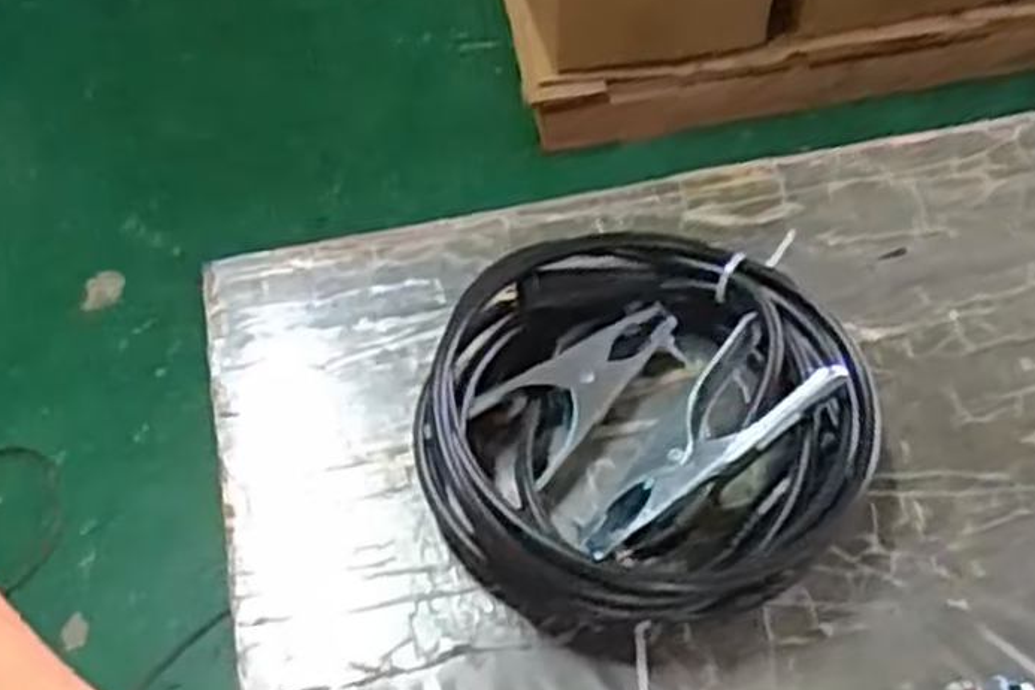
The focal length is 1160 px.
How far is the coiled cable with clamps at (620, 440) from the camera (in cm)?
53.9
